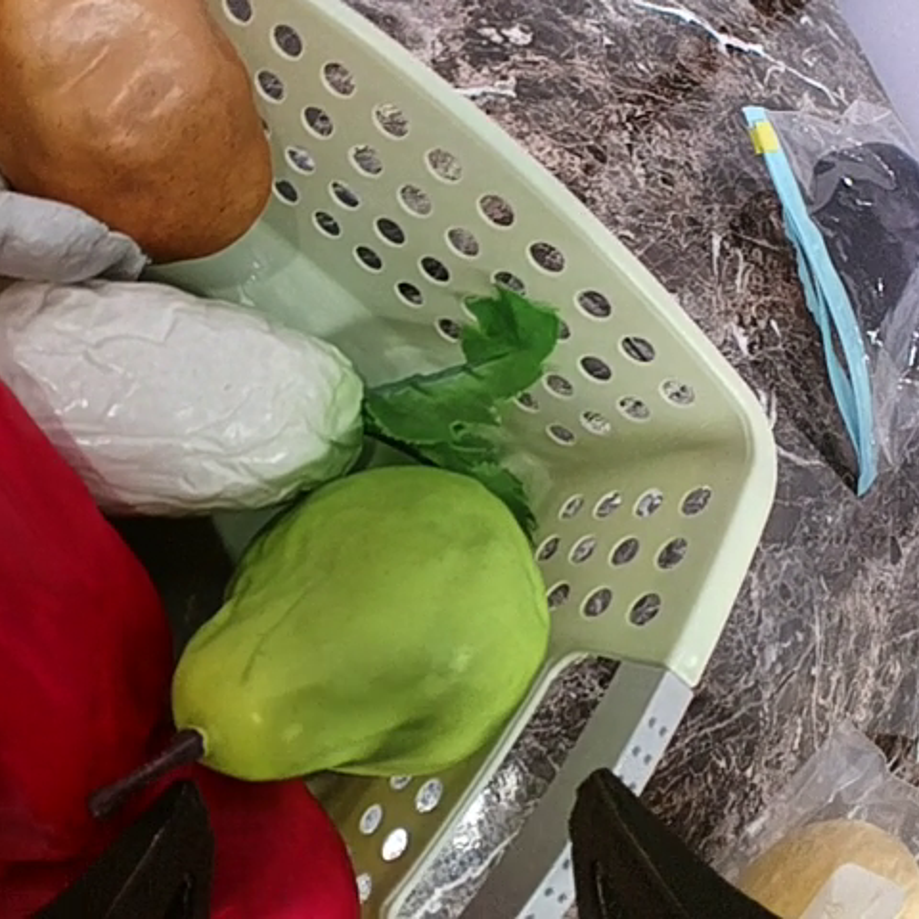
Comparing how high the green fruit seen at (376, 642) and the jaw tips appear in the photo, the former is higher.
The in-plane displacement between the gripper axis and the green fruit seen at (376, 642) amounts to 3 millimetres to the left and 17 millimetres up.
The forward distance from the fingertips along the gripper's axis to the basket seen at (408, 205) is 94 millimetres.
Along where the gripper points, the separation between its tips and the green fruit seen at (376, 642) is 22 millimetres.
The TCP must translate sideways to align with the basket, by 4 millimetres to the right.
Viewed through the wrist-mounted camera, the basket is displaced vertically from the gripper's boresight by 83 millimetres up.
